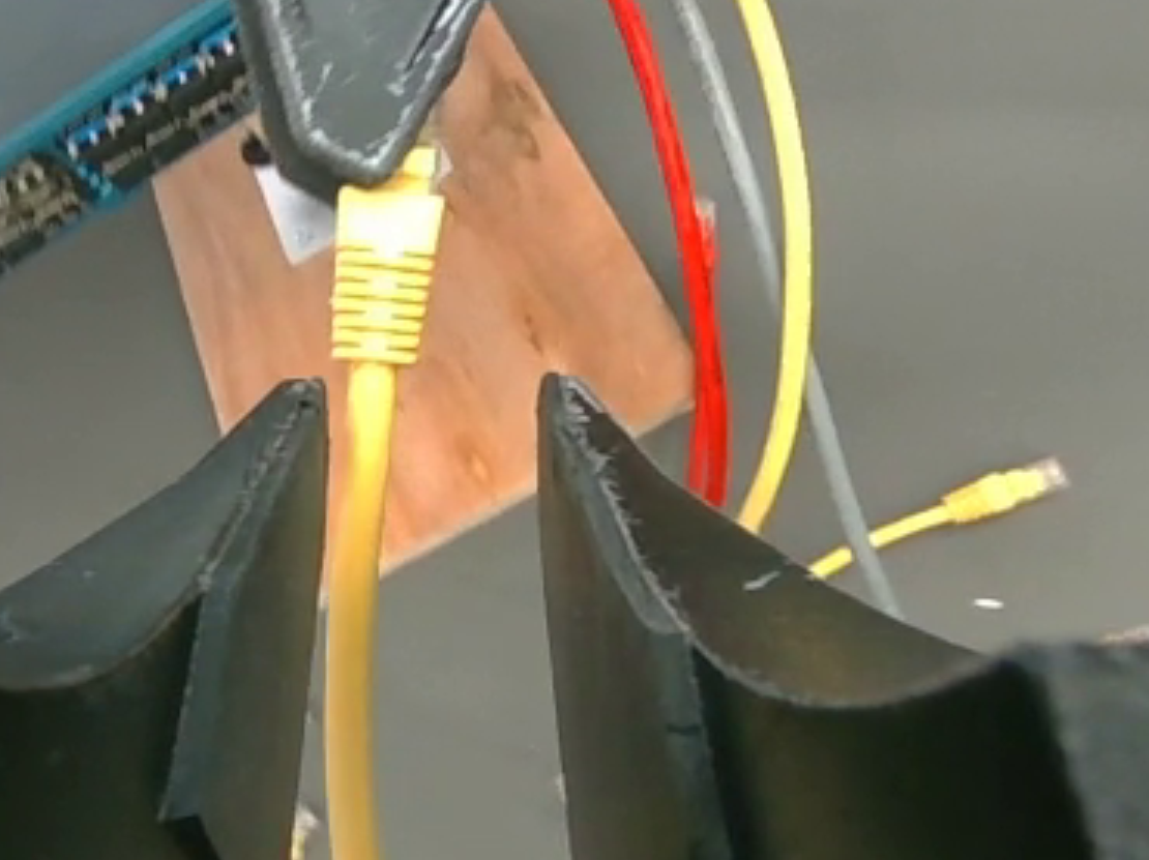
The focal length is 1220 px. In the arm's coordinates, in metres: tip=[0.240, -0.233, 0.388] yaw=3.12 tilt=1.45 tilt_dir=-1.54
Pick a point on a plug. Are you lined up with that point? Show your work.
Plug: at (383, 271)
Where the gripper would land if it went straight down: (884, 808)
Offset right in the picture ≈ -0.002 m
Offset up in the picture ≈ 0.017 m
Picture right, in the arm's axes = (cos(yaw), sin(yaw)) = (cos(3.12), sin(3.12)) = (-1.000, 0.022)
Picture up, in the arm's axes = (-sin(yaw), cos(yaw)) = (-0.022, -1.000)
Move = offset right × picture right + offset up × picture up = -0.002 × (-1.000, 0.022) + 0.017 × (-0.022, -1.000) = (0.002, -0.017) m
Target = tip + move = (0.240, -0.233) + (0.002, -0.017) = (0.242, -0.250) m
Distance to move = √(0.002² + (-0.017)²) = 0.017 m
Lined up (within 0.02 m)? 0.017 < 0.02, so yes
